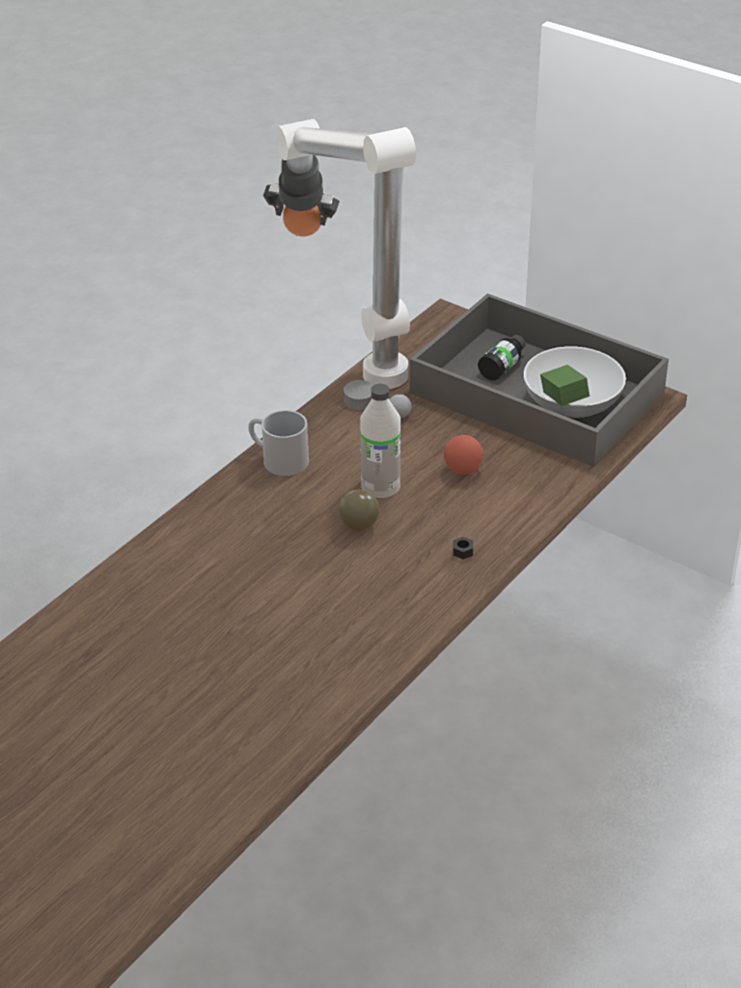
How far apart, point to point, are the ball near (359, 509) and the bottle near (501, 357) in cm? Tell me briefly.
Estimated: 50 cm.

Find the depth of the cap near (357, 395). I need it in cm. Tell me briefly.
Looks like 301 cm.

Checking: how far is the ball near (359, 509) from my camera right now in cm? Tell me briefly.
Estimated at 271 cm.

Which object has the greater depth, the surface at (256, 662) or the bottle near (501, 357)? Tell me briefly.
I'd go with the bottle near (501, 357).

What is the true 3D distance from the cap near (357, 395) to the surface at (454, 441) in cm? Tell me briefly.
It's about 25 cm.

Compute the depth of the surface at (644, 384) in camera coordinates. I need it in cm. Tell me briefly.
Its depth is about 294 cm.

